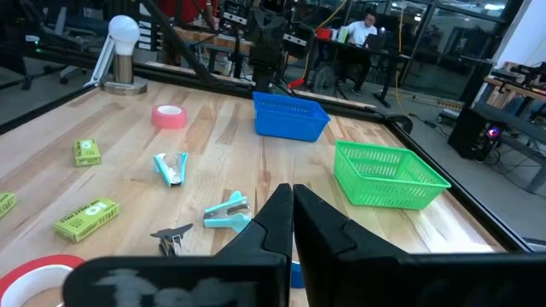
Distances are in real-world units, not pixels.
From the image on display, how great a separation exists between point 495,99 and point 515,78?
292 millimetres

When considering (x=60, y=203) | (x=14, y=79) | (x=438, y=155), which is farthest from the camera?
(x=438, y=155)

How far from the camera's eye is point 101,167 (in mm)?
366

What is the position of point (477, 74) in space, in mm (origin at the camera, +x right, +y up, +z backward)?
(2617, 1002, -3498)

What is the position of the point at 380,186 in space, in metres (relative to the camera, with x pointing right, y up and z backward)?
(0.150, -0.045, -0.382)

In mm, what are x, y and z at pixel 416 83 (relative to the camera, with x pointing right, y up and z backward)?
(2032, 971, -3865)

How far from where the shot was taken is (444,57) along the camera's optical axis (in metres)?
3.691

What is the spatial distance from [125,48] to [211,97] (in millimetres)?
209

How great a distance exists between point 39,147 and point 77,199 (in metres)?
0.133

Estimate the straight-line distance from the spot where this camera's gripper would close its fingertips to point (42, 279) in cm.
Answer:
22.7

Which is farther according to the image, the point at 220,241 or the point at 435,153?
the point at 435,153

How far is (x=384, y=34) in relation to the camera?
3306 mm

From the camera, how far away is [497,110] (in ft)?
10.257

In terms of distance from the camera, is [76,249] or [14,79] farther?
[14,79]

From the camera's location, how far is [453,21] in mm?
3503

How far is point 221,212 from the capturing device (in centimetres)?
32.3

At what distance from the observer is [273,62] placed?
0.687 meters

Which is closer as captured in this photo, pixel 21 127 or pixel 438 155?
pixel 21 127

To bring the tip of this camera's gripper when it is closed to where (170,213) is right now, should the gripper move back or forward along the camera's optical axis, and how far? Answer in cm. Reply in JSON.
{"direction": "forward", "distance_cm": 21.1}

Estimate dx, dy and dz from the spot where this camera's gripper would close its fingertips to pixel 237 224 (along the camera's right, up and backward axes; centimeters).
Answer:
(-4.8, -6.1, -20.3)

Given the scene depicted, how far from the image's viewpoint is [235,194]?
336 millimetres

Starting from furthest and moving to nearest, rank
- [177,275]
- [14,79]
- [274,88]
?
1. [14,79]
2. [274,88]
3. [177,275]

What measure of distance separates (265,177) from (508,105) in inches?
155.15

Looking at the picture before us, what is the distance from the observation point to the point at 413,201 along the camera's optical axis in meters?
0.411

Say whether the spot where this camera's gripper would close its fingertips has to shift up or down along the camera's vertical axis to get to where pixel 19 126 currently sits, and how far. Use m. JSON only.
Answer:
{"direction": "up", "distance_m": 0.058}

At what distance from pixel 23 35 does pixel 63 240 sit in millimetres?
717

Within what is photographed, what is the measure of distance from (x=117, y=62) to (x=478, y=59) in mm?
4221
